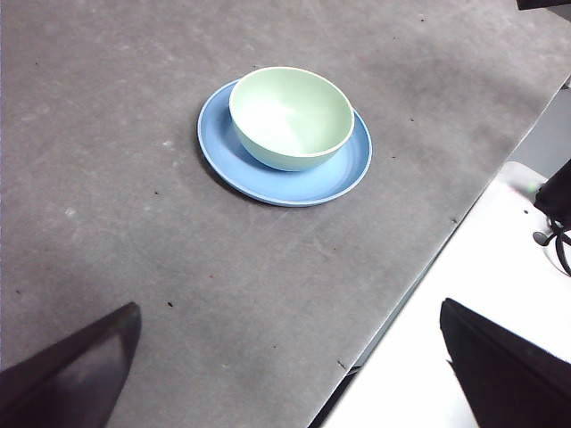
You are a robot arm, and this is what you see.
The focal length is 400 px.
- Estimate how far the spot at pixel <487, 288> lies from the spot at pixel <480, 388> in the physical scene.
a: 7.2 inches
b: 14.2 inches
c: 3.7 inches
d: 27.9 inches
- b
- 40 inches — is the spot at pixel <461, 248> closer than that to the camera?
a: Yes
b: No
- a
- what depth is the spot at pixel <480, 388> at
a: 14.0 inches
b: 2.1 inches
c: 7.4 inches
d: 3.9 inches
- d
